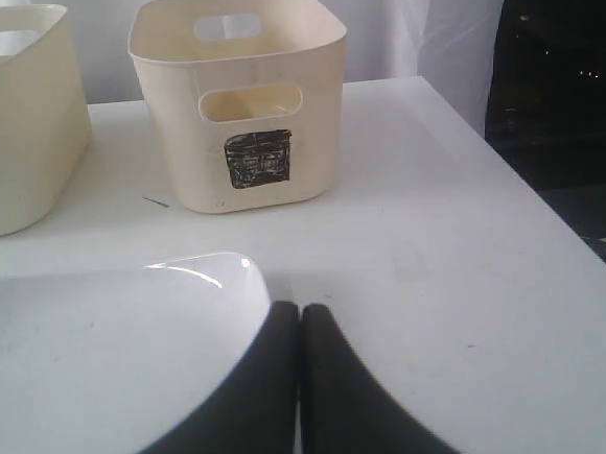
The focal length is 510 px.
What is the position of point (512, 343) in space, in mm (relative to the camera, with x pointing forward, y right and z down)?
(327, 130, 72)

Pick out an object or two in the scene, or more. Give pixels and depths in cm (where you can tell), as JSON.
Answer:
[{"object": "plate", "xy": [103, 358], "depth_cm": 33.5}, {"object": "square bin", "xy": [239, 96]}]

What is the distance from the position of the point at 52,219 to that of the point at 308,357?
0.444 metres

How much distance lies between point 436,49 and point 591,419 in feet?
1.973

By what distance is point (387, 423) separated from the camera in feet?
0.236

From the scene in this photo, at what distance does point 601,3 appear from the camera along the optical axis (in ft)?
5.390

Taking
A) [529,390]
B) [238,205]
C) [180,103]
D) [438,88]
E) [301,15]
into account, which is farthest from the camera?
[438,88]

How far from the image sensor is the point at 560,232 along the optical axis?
0.411m

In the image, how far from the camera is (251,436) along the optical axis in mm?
69

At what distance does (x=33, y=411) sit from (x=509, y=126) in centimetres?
193.3

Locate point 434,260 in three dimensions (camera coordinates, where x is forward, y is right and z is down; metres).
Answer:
(0.393, 0.099, 0.025)

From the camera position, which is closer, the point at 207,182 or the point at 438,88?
the point at 207,182

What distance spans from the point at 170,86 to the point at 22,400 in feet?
0.727

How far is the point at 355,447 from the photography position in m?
0.066

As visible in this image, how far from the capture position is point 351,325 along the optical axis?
1.137 feet

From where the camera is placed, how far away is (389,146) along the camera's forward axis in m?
0.548

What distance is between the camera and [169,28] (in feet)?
1.833
